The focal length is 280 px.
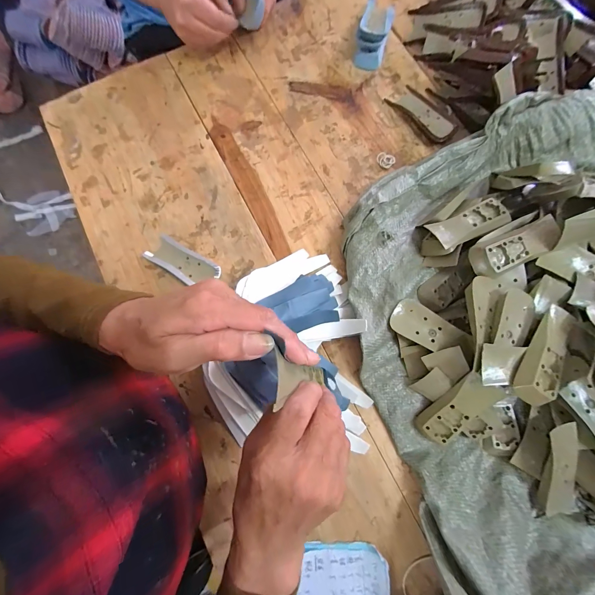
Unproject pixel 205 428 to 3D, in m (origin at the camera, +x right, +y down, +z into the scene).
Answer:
(-0.117, 0.167, 0.361)

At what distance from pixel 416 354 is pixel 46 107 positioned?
0.69m

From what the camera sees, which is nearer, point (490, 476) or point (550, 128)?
point (490, 476)

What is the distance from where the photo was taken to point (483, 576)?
0.946ft

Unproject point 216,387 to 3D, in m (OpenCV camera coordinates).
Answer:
(-0.096, 0.107, 0.334)

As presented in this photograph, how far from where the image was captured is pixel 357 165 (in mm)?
445

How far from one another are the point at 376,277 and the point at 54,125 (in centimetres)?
57.0

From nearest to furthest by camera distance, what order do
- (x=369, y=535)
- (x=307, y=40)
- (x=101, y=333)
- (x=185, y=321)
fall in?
(x=185, y=321) → (x=101, y=333) → (x=369, y=535) → (x=307, y=40)

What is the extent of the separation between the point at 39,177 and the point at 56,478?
1.63m

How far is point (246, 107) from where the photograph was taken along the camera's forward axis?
0.47m

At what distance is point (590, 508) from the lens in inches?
12.93

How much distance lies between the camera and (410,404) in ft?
1.18

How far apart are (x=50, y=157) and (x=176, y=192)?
1.34 meters

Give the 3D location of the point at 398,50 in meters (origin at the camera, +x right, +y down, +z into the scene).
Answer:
(0.175, -0.429, 0.493)

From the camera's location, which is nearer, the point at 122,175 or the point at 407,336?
the point at 407,336

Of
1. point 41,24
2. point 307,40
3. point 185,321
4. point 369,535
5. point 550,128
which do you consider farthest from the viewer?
point 41,24

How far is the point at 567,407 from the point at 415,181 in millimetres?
324

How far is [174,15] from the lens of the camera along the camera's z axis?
1.391 ft

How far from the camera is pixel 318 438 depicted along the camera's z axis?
18.8 centimetres

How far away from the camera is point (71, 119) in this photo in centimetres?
46.6

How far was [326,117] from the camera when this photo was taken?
1.527ft

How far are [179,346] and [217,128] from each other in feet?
1.41

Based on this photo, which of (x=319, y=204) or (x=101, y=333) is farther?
(x=319, y=204)
